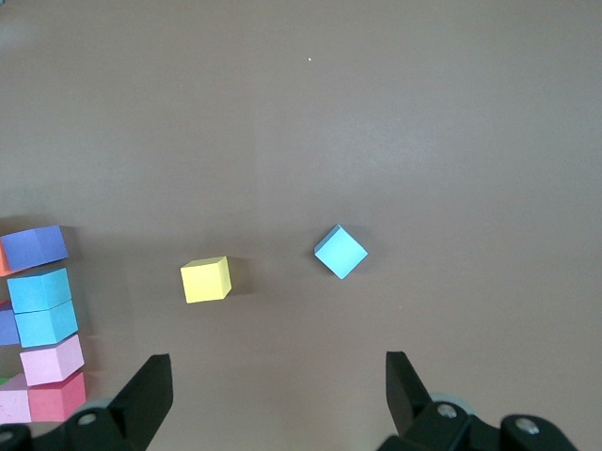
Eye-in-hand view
grip width for the light blue block near (340, 251) (cm)	6.7
dist the pink block near (47, 364) to the yellow block near (205, 277) (cm)	31.8
the yellow block near (205, 277) depth estimate (cm)	58.7
